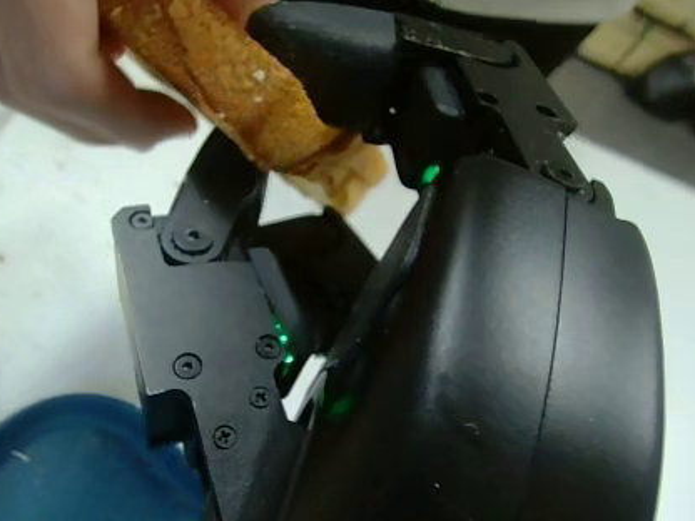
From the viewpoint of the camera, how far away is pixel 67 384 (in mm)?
191

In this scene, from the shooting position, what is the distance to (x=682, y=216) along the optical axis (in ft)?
1.581

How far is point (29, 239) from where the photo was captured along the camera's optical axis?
219 mm

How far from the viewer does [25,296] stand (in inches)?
8.03

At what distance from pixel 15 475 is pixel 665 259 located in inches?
18.29

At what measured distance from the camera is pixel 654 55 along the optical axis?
296.1 centimetres

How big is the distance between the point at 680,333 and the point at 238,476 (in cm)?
40.8

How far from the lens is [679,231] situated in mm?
466

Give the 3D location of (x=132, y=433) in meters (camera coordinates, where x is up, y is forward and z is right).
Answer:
(-0.066, 0.184, -0.082)

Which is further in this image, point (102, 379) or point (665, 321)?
point (665, 321)

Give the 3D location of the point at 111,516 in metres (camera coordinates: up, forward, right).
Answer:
(-0.089, 0.167, -0.082)

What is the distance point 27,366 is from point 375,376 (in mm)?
184

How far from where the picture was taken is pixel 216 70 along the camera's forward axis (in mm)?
98

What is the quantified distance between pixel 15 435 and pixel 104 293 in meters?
0.070

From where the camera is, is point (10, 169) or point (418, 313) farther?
point (10, 169)

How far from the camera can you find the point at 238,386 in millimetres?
72

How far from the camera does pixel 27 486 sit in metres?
0.162

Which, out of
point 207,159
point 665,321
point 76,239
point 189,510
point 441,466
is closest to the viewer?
point 441,466

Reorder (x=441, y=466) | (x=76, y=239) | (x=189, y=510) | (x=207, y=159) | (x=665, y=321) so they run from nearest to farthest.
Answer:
(x=441, y=466), (x=207, y=159), (x=189, y=510), (x=76, y=239), (x=665, y=321)

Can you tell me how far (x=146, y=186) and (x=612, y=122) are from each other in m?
3.091

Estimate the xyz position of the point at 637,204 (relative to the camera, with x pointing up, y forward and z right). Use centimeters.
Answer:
(4.9, 46.3, 25.3)

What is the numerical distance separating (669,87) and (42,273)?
11.481ft

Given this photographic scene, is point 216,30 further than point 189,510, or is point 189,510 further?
point 189,510
